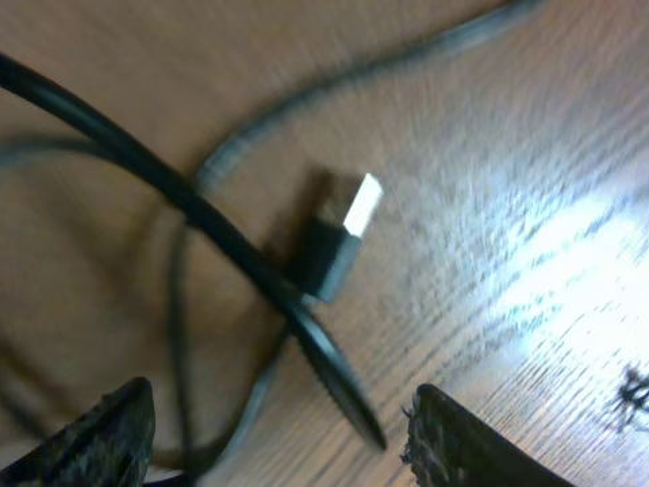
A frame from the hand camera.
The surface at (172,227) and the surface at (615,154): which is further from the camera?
That would be the surface at (615,154).
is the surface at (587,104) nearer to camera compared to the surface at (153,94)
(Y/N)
N.
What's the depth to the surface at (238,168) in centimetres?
The surface at (238,168) sits about 10 cm away.
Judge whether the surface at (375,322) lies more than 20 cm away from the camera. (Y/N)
N.
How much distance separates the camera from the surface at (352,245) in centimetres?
I'd say 11 cm.
